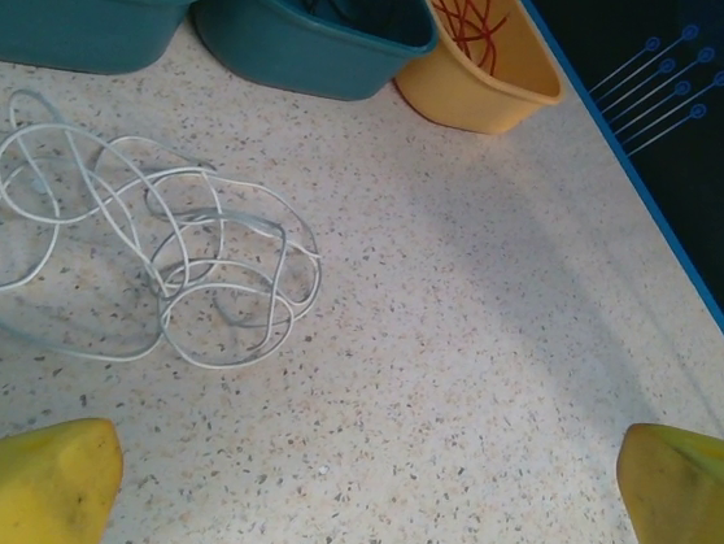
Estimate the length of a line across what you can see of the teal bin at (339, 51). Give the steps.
Real size ~ 16.0 cm
Opposite edges: (196, 26), (435, 26)
Size in the image = 435 - 196 = 239 px
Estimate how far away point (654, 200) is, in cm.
67.6
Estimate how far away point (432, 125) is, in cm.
42.0
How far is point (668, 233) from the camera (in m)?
0.65
